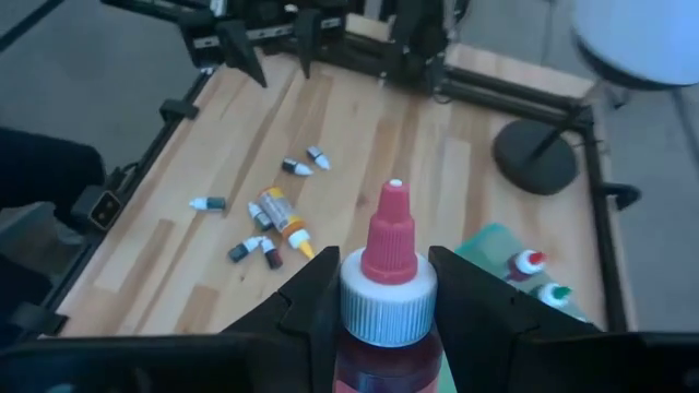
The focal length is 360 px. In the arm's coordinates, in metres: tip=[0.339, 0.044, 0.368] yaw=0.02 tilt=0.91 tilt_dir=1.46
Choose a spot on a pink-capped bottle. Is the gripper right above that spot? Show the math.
Pink-capped bottle: at (388, 278)
Spot straight below the gripper: (384, 258)
Offset right in the picture ≈ -0.004 m
Offset up in the picture ≈ -0.012 m
Picture right, in the arm's axes = (cos(yaw), sin(yaw)) = (cos(0.02), sin(0.02)) = (1.000, 0.020)
Picture up, in the arm's axes = (-sin(yaw), cos(yaw)) = (-0.020, 1.000)
Move = offset right * picture right + offset up * picture up = -0.004 * (1.000, 0.020) + (-0.012) * (-0.020, 1.000) = (-0.004, -0.012) m
New position = tip + move = (0.339, 0.044) + (-0.004, -0.012) = (0.335, 0.032) m
Distance to move = sqrt((-0.004)^2 + (-0.012)^2) = 0.013 m
Lined up (within 0.02 m)? 0.013 < 0.02, so yes
